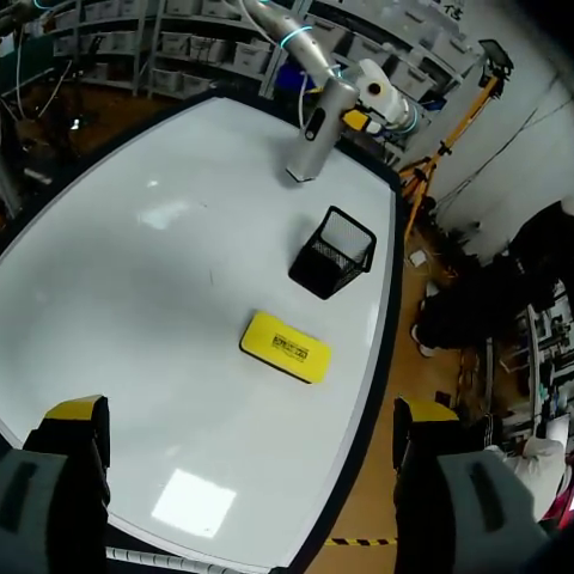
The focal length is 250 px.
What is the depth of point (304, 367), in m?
0.285
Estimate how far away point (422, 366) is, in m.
1.341
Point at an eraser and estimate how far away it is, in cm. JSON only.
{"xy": [287, 346], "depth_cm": 29.3}
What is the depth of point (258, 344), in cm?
28.8
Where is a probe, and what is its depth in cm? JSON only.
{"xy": [311, 144], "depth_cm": 32.2}
